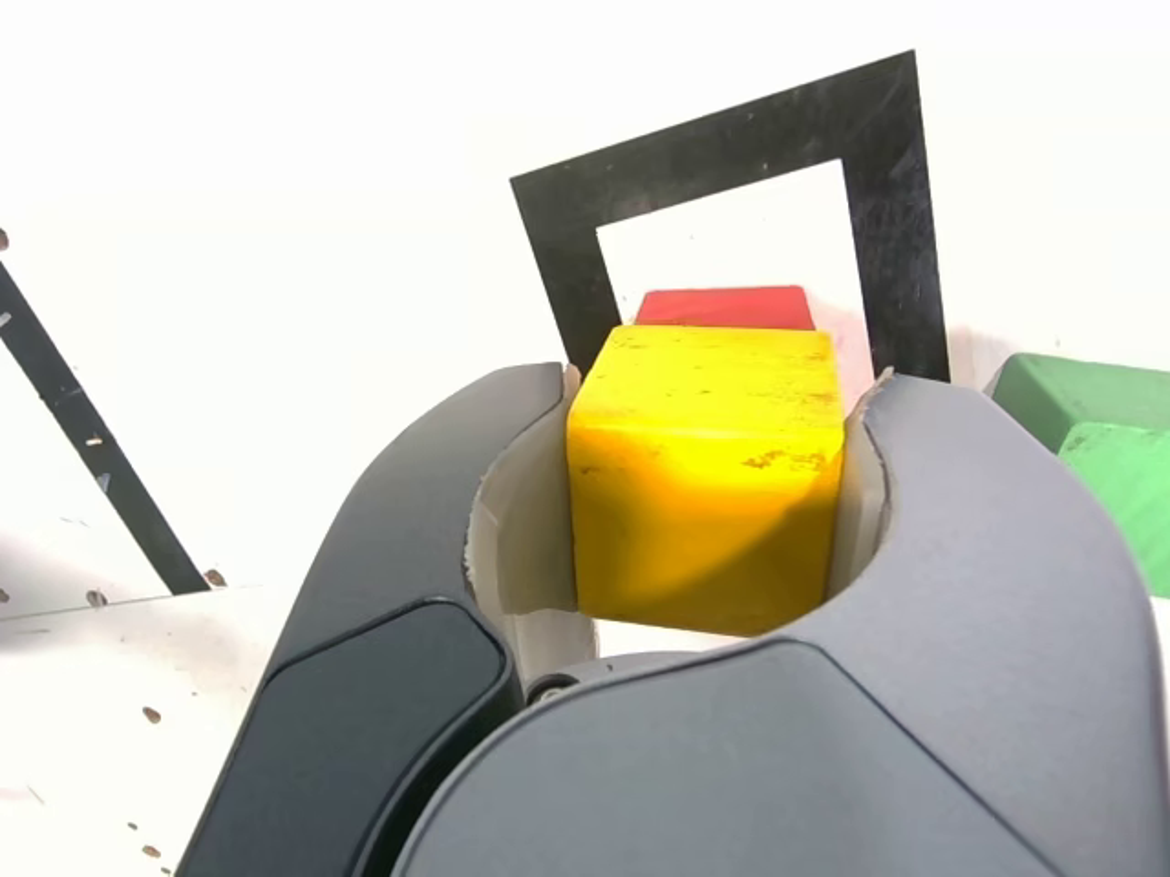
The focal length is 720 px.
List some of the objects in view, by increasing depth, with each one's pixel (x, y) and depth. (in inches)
1. green block: [1110, 424], 5.6 in
2. red block: [770, 307], 6.6 in

